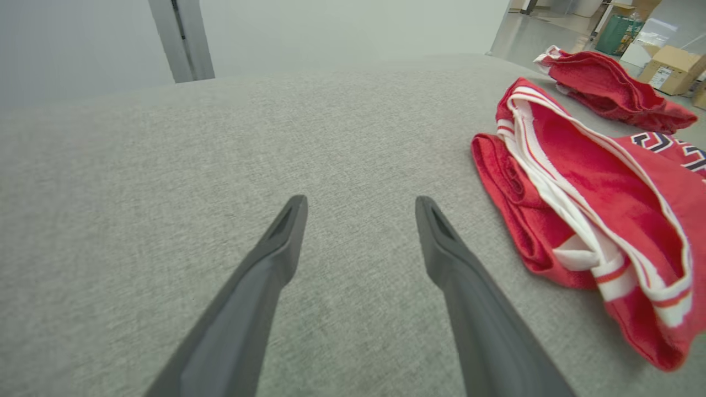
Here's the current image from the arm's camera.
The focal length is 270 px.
camera to the point at column 292, row 22 distance pls
Measure in millimetres.
=> 569 mm, roughly.
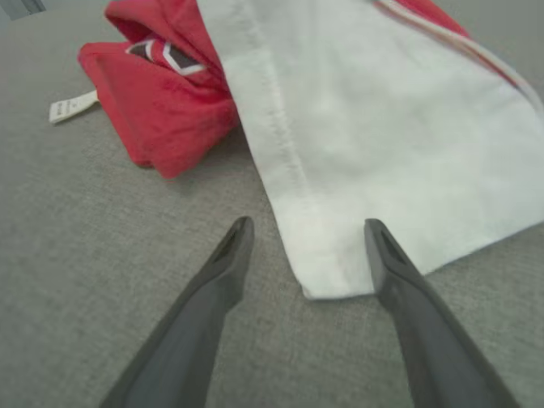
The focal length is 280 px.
camera to the point at column 199, row 22 distance pls
Measure in millimetres.
=> 113 mm, roughly.
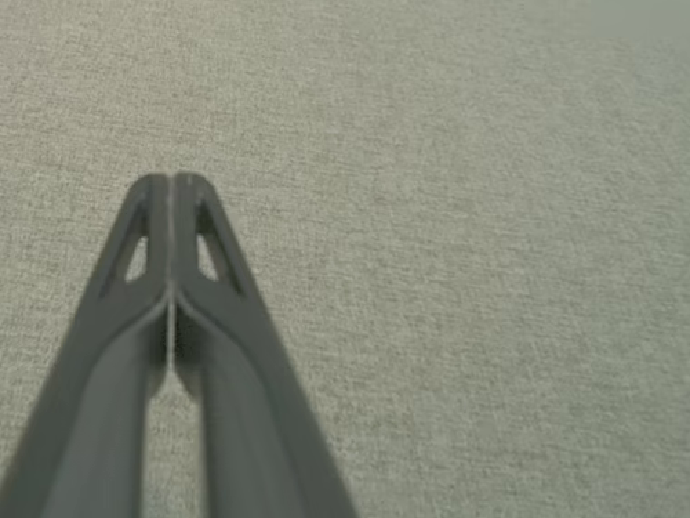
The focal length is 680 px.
camera to the point at column 465, row 381 distance pls
Measure in millimetres.
=> 209 mm, roughly.
